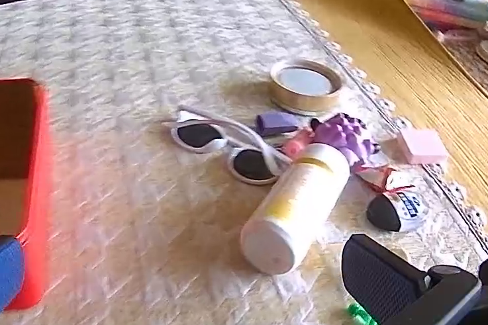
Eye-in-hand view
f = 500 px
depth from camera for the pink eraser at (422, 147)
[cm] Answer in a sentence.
The range from the camera to the pink eraser at (422, 147) is 43.8 centimeters.
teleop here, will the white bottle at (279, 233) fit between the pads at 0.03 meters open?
nope
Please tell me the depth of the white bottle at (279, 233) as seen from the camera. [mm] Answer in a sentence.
Relative to the camera, the white bottle at (279, 233) sits at a depth of 302 millimeters.
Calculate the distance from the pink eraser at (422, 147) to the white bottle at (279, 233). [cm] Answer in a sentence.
The vector from the pink eraser at (422, 147) to the white bottle at (279, 233) has a length of 22.2 centimeters.
